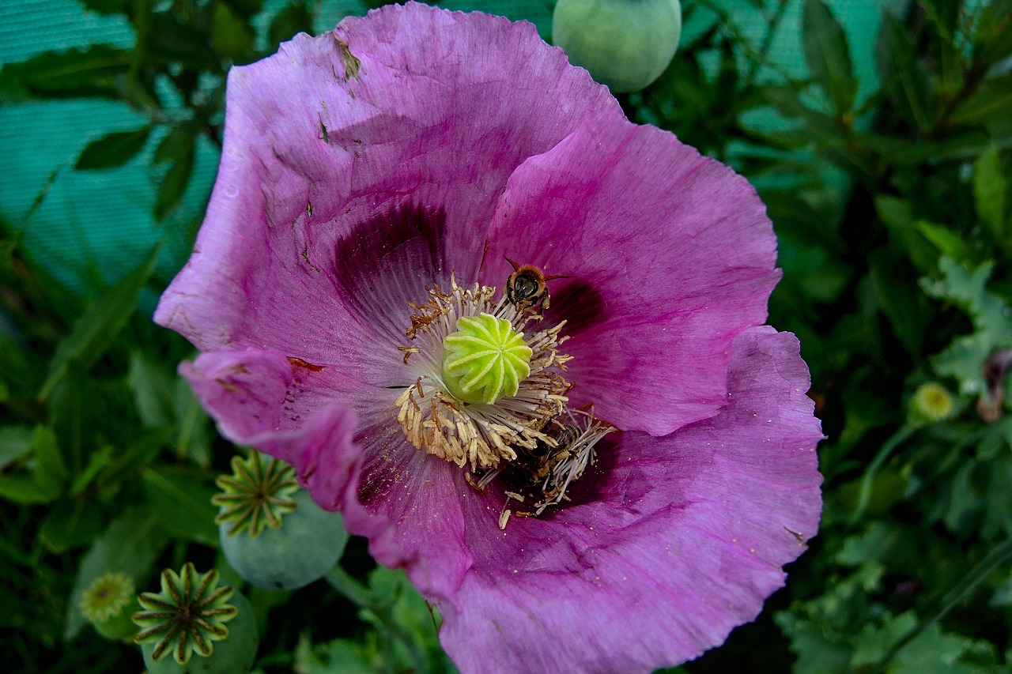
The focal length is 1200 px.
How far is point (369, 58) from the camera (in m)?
0.20
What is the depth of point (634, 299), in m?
0.23
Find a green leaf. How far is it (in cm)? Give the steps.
Position in the image: (98, 324)
Endpoints: (38, 397), (159, 245)
Size in the image = √((159 − 38)² + (397 − 245)²) = 194 px
True size ≈ 5.0 cm
Depth = focal length × true size / size in the image = 1200 × 5.0 / 194 = 30.9 cm
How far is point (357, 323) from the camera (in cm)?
23.3
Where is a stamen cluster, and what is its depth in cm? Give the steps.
Position in the image: (500, 417)
Endpoints: (429, 288), (560, 502)
Size in the image = √((560 − 429)² + (502 − 288)²) = 251 px
True size ≈ 4.9 cm
Depth = focal length × true size / size in the image = 1200 × 4.9 / 251 = 23.4 cm
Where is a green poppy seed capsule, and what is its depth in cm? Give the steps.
Position in the image: (484, 359)
Endpoints: (459, 400), (508, 321)
Size in the image = √((508 − 459)² + (400 − 321)²) = 93 px
True size ≈ 1.8 cm
Depth = focal length × true size / size in the image = 1200 × 1.8 / 93 = 23.2 cm
